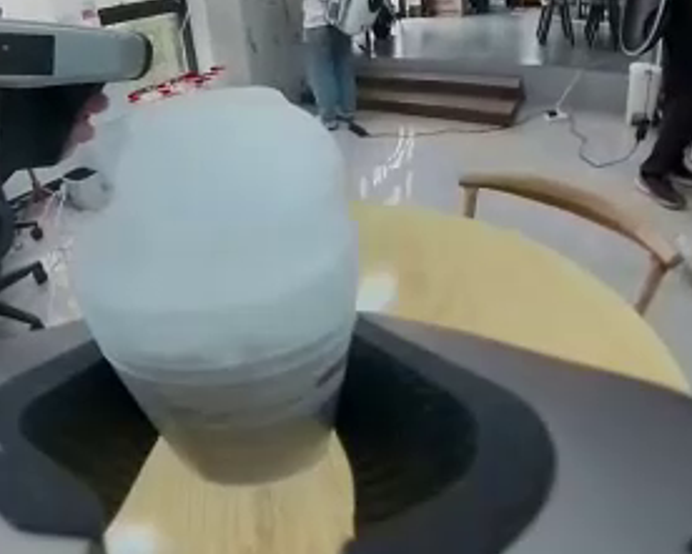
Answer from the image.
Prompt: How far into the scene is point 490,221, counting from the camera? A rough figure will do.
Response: It's roughly 1.8 meters from the lens.

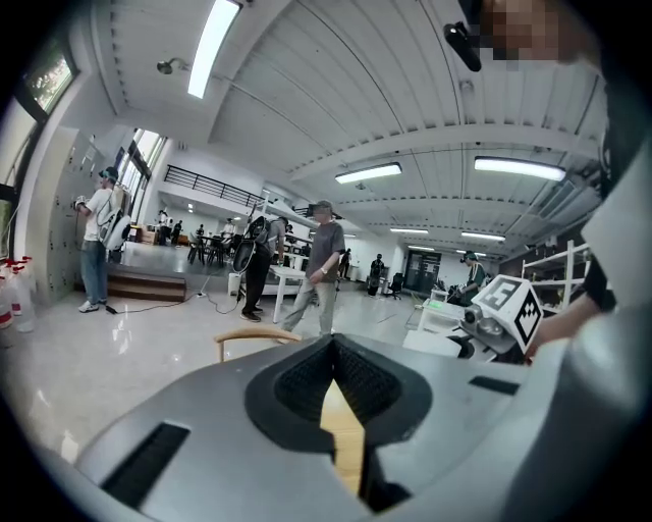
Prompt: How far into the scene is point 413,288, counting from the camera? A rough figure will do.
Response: It's roughly 4.9 meters from the lens.

